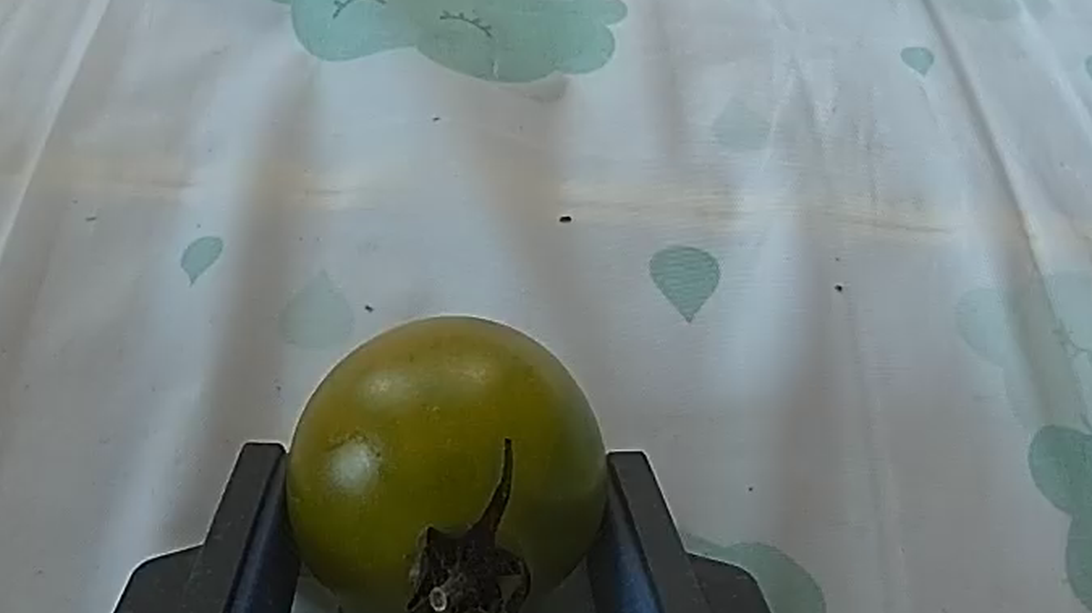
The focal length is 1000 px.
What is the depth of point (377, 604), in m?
0.101
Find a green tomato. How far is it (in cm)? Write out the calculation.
Position in the image: (447, 455)
Endpoints: (331, 590), (559, 362)
Size in pixels = sqrt((559 - 331)^2 + (590 - 362)^2) = 322 px
Actual size: about 3.5 cm
Distance = focal length * actual size / size in pixels = 1000 * 3.5 / 322 = 10.9 cm
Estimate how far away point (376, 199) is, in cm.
16.2
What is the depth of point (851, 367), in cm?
14.3
